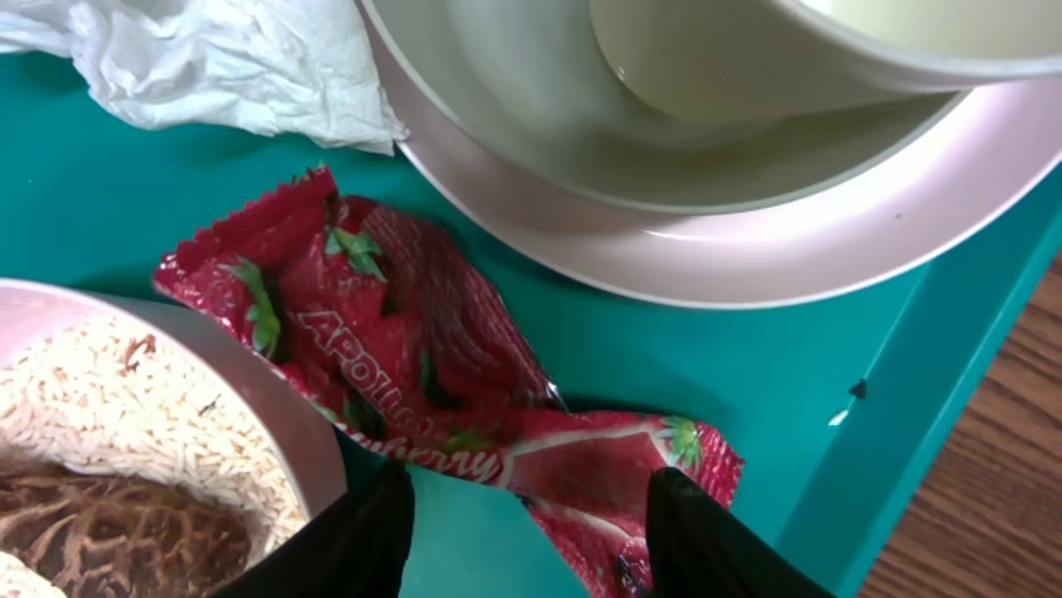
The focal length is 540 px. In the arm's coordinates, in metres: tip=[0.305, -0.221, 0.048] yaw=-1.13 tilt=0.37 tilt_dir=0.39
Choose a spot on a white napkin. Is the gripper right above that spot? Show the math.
White napkin: at (256, 65)
Where the gripper would land: (526, 461)
Error right in the image ≈ -0.051 m
Error up in the image ≈ 0.076 m
Image right, in the arm's axes = (cos(yaw), sin(yaw)) = (cos(-1.13), sin(-1.13)) = (0.427, -0.904)
Image up, in the arm's axes = (-sin(yaw), cos(yaw)) = (0.904, 0.427)
Move = error right × image right + error up × image up = -0.051 × (0.427, -0.904) + 0.076 × (0.904, 0.427) = (0.047, 0.079) m
New position = tip + move = (0.305, -0.221) + (0.047, 0.079) = (0.352, -0.142) m
Length of the move = √(0.047² + 0.079²) = 0.092 m
Lined up (within 0.02 m)? 0.092 ≥ 0.02, so no
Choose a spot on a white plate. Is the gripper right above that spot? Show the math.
White plate: at (798, 251)
Where the gripper would land: (526, 461)
Error right in the image ≈ 0.063 m
Error up in the image ≈ 0.043 m
Image right, in the arm's axes = (cos(yaw), sin(yaw)) = (cos(-1.13), sin(-1.13)) = (0.427, -0.904)
Image up, in the arm's axes = (-sin(yaw), cos(yaw)) = (0.904, 0.427)
Move = error right × image right + error up × image up = 0.063 × (0.427, -0.904) + 0.043 × (0.904, 0.427) = (0.066, -0.039) m
New position = tip + move = (0.305, -0.221) + (0.066, -0.039) = (0.371, -0.260) m
Length of the move = √(0.066² + (-0.039)²) = 0.077 m
Lined up (within 0.02 m)? 0.077 ≥ 0.02, so no
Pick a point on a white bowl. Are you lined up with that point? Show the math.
White bowl: at (500, 57)
Where the gripper would land: (526, 461)
Error right in the image ≈ -0.007 m
Error up in the image ≈ 0.088 m
Image right, in the arm's axes = (cos(yaw), sin(yaw)) = (cos(-1.13), sin(-1.13)) = (0.427, -0.904)
Image up, in the arm's axes = (-sin(yaw), cos(yaw)) = (0.904, 0.427)
Move = error right × image right + error up × image up = -0.007 × (0.427, -0.904) + 0.088 × (0.904, 0.427) = (0.077, 0.044) m
New position = tip + move = (0.305, -0.221) + (0.077, 0.044) = (0.382, -0.177) m
Length of the move = √(0.077² + 0.044²) = 0.089 m
Lined up (within 0.02 m)? 0.089 ≥ 0.02, so no
